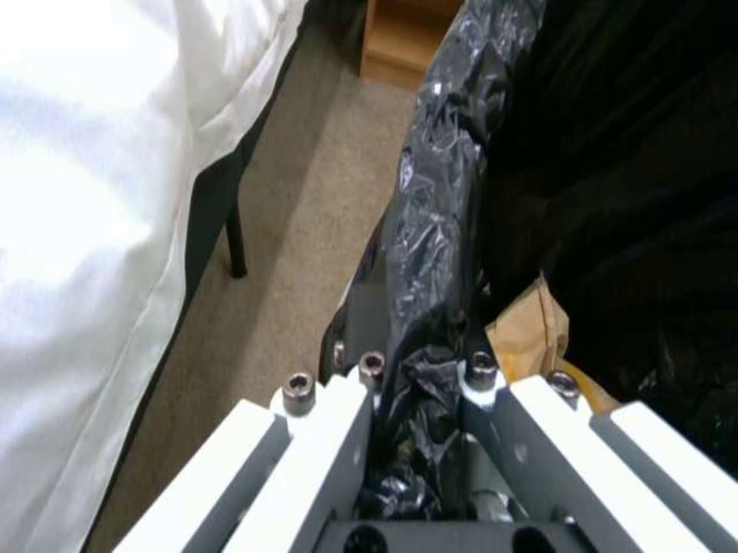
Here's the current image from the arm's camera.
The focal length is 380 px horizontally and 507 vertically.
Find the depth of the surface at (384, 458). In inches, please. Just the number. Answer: 3.8
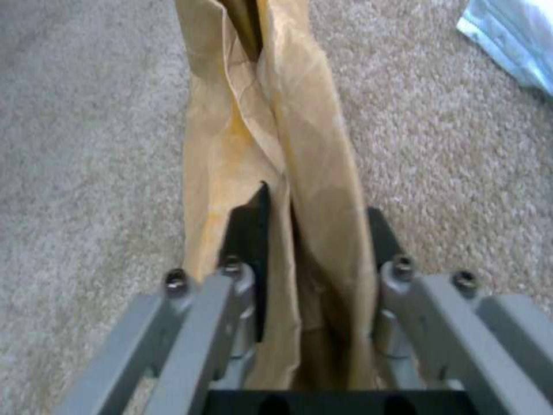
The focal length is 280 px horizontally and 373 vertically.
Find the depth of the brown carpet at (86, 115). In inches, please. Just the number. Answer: 7.6
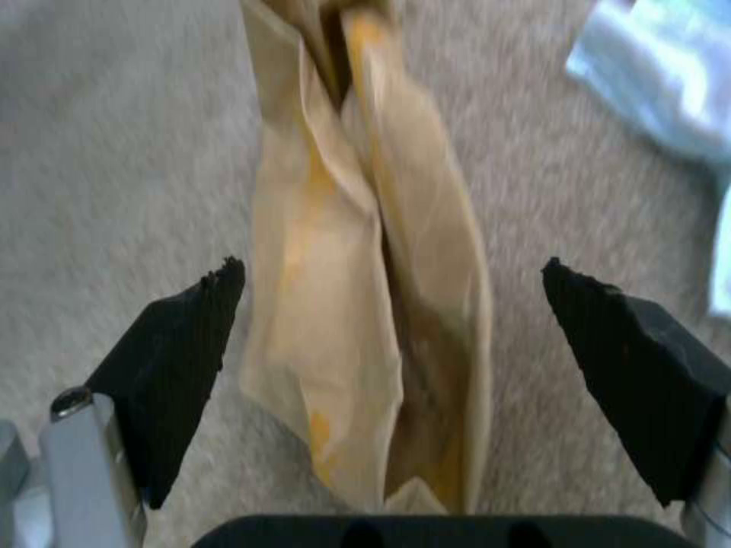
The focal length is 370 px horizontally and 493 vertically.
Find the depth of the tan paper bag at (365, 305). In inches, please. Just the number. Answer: 5.0
